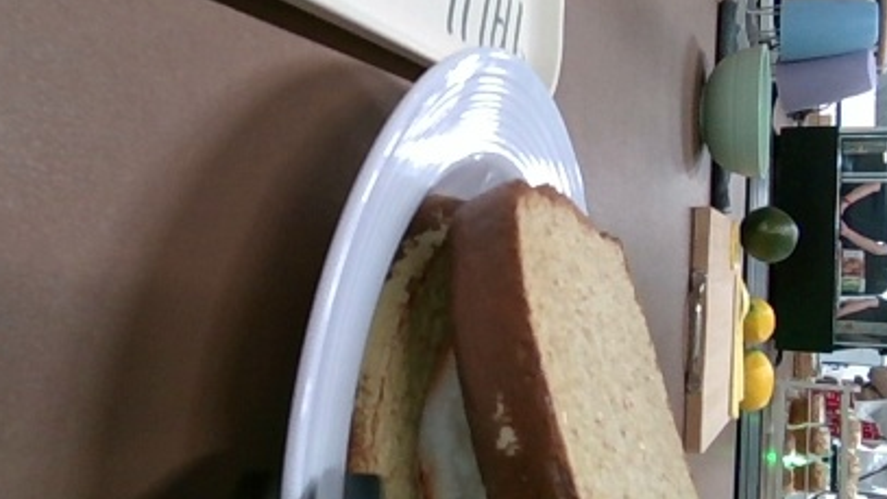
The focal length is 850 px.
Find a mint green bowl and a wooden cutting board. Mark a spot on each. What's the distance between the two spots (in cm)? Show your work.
Mint green bowl: at (737, 101), depth ≈ 78.8 cm
Wooden cutting board: at (713, 293), depth ≈ 83.8 cm
Offset across the image ≈ 18.3 cm
Depth offset = 83.8 − 78.8 = 5.0 cm
Total distance = √(offset across the image² + depth offset²) = √(18.3² + 5.0²) = 19.0 cm
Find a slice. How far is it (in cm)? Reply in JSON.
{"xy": [582, 463], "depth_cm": 17.8}
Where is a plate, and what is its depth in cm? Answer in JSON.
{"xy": [476, 125], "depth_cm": 22.5}
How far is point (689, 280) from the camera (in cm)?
79.2
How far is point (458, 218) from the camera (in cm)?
20.2
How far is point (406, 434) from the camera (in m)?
0.204
